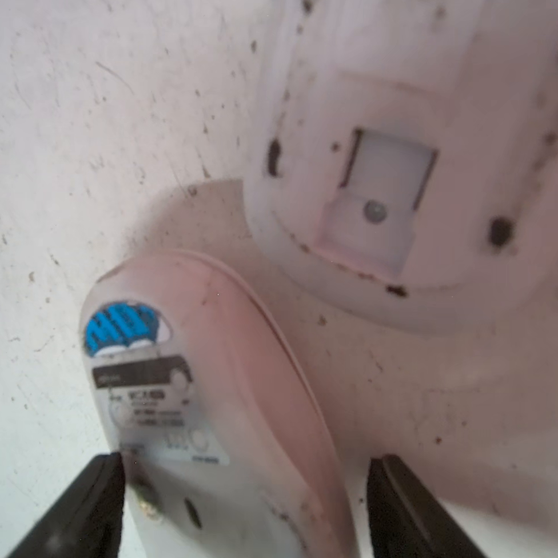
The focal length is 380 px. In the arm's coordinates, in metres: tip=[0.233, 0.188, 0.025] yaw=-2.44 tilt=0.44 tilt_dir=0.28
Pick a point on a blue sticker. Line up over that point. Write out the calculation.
Blue sticker: at (124, 327)
Spot straight below the gripper: (255, 478)
Gap right in the image ≈ -0.027 m
Gap up in the image ≈ 0.037 m
Image right, in the arm's axes = (cos(yaw), sin(yaw)) = (cos(-2.44), sin(-2.44)) = (-0.764, -0.645)
Image up, in the arm's axes = (-sin(yaw), cos(yaw)) = (0.645, -0.764)
Move = gap right · image right + gap up · image up = -0.027 · (-0.764, -0.645) + 0.037 · (0.645, -0.764) = (0.044, -0.011) m
New position = tip + move = (0.233, 0.188) + (0.044, -0.011) = (0.277, 0.177) m
Length of the move = √(0.044² + (-0.011)²) = 0.045 m
Lined up already (within 0.02 m)? 0.045 ≥ 0.02, so no
